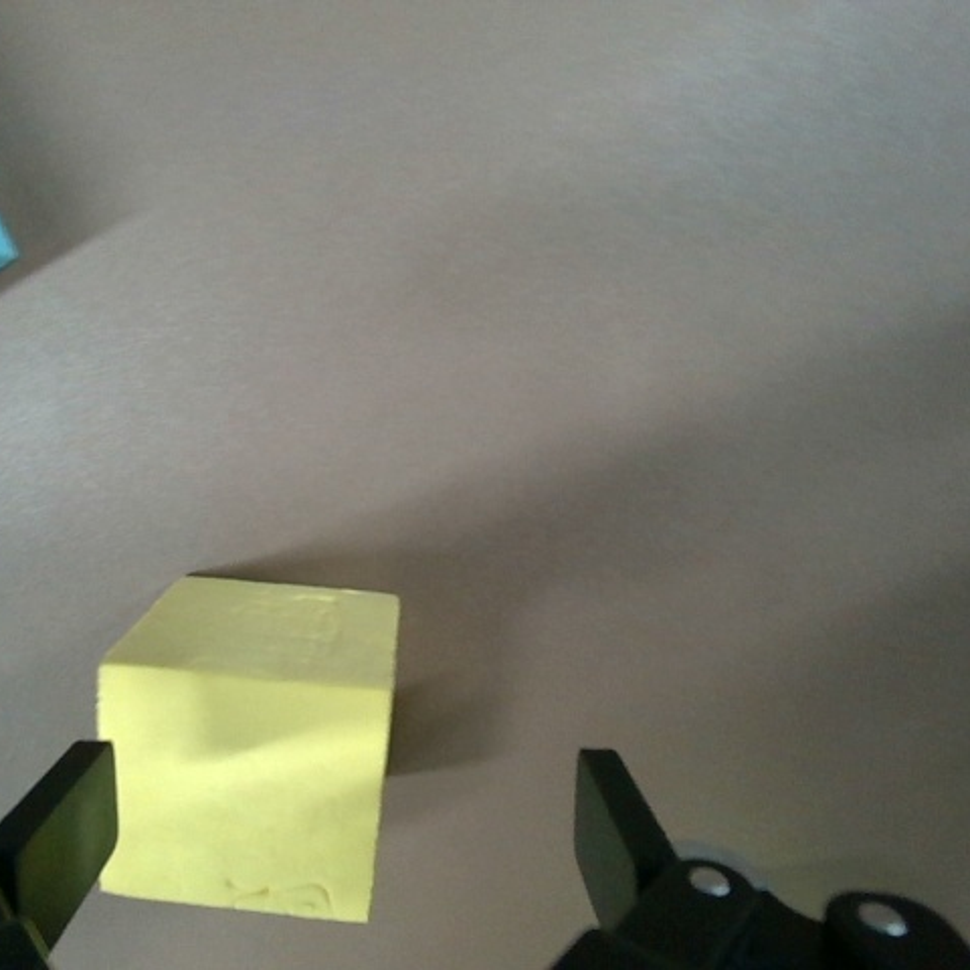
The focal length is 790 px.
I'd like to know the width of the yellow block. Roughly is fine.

approximately 6 centimetres

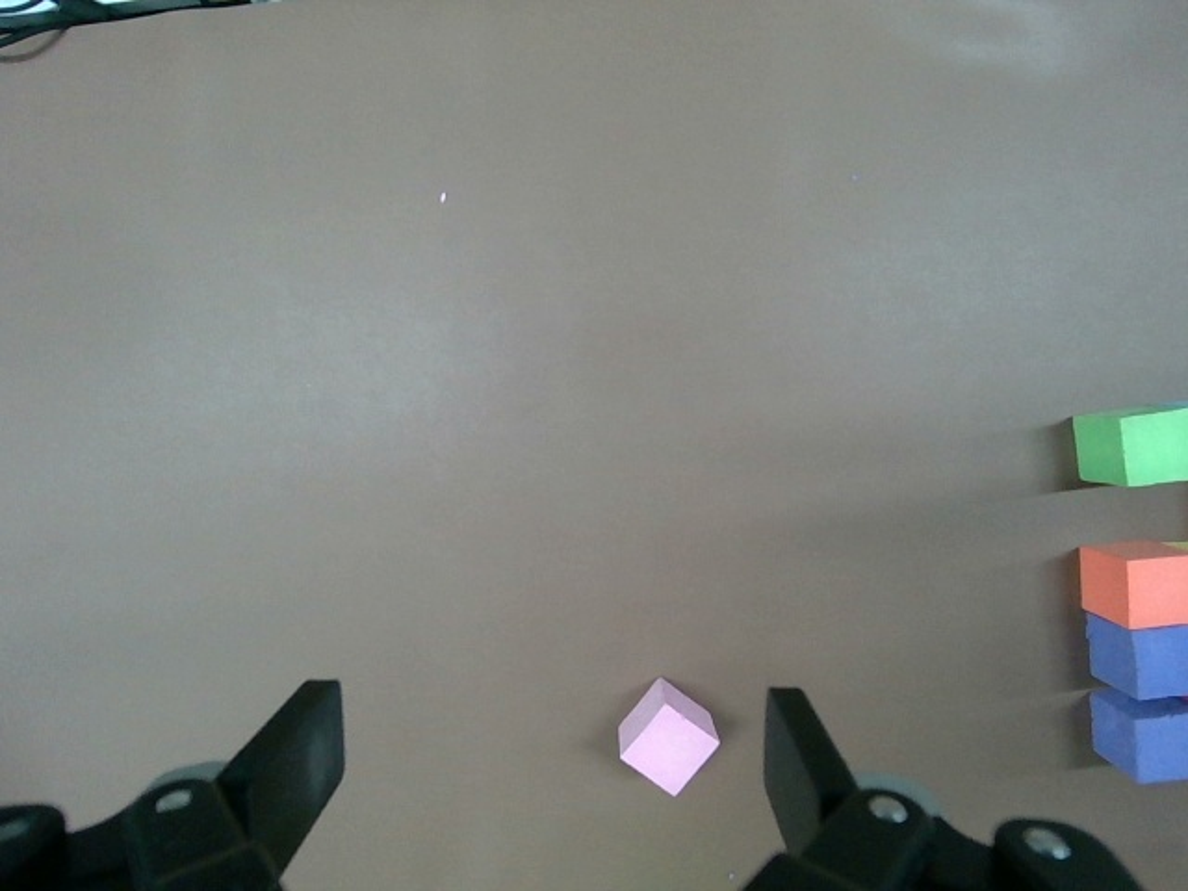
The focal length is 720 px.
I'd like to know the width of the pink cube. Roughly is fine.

approximately 7 centimetres

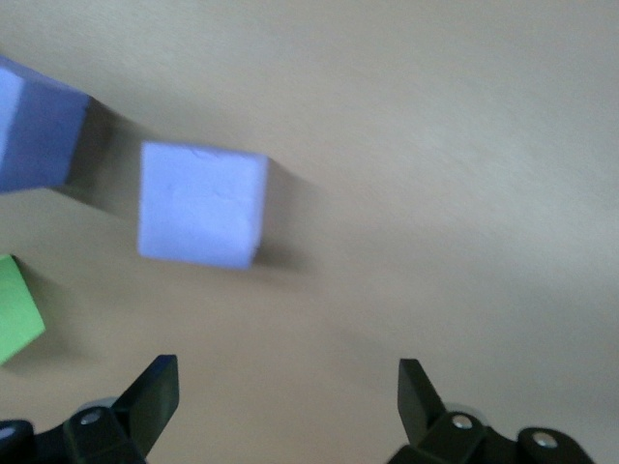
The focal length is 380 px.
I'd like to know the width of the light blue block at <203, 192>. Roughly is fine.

approximately 6 centimetres

